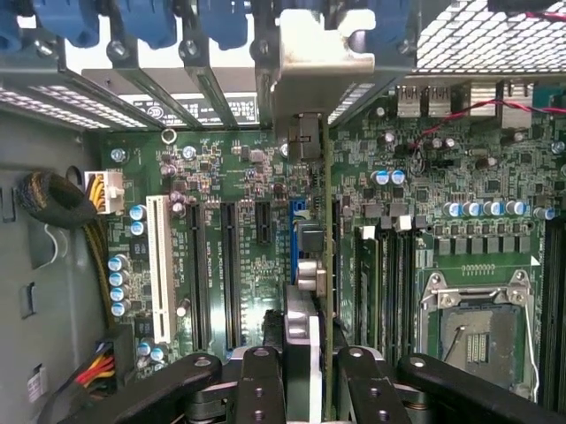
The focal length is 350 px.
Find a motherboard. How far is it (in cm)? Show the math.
Position in the image: (440, 214)
Opposite edges: (108, 227), (544, 250)
Apparent span = sqrt((544 - 108)**2 + (250 - 227)**2) = 437 px
True span ~ 27.4 cm
Distance from the camera = focal length * true span / apparent span = 350 * 27.4 / 437 = 21.9 cm
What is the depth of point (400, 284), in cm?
21.8
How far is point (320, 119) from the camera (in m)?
0.121
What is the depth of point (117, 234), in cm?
20.9
